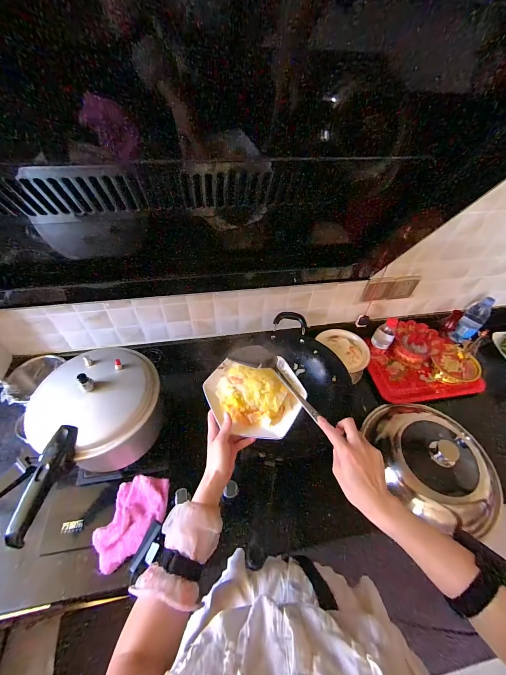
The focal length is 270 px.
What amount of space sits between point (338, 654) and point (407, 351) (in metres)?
0.859

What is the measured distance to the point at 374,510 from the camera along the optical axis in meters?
0.406

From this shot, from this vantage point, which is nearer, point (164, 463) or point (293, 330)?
point (164, 463)

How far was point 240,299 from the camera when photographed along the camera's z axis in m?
0.833

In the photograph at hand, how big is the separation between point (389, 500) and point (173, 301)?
0.660m

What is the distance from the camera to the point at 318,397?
0.775 metres

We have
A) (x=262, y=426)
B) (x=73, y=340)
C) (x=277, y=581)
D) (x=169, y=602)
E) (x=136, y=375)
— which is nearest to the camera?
(x=169, y=602)

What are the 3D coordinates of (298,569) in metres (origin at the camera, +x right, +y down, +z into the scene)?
(0.076, 0.388, 0.455)

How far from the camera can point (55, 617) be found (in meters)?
1.045

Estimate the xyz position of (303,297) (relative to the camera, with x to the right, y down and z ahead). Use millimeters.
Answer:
(157, -124, 847)

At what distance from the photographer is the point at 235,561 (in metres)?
0.505

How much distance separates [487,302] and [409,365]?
1.117ft

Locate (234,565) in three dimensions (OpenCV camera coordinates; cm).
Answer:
(-3.5, 41.8, 50.1)

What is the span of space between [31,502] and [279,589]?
1.404 ft

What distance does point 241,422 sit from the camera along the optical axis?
55.9 centimetres

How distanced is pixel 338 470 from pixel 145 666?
1.132ft

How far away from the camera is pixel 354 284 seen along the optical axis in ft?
2.749

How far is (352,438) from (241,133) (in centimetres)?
61.9

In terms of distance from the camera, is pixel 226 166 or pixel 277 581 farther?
pixel 226 166

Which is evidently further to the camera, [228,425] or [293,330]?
[293,330]

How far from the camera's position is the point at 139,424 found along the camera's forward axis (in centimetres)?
56.3

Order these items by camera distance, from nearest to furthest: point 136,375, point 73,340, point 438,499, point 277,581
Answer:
point 277,581
point 136,375
point 438,499
point 73,340

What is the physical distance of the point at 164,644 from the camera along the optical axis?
1.150 ft
